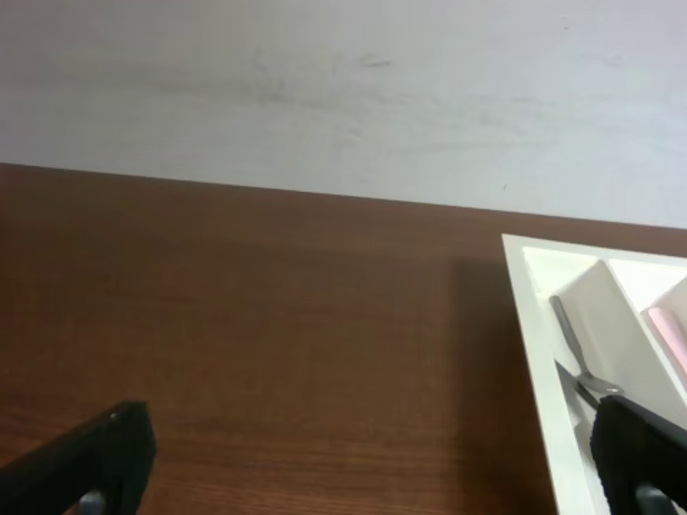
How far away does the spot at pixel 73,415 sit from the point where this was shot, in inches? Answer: It's about 11.9 in away.
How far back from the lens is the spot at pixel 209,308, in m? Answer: Maybe 0.404 m.
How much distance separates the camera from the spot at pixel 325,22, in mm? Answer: That's 529 mm.
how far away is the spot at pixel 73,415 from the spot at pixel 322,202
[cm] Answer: Best guess: 37.3 cm.
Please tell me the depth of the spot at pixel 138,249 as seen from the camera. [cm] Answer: It's roughly 48.2 cm from the lens.
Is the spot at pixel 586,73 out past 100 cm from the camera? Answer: no
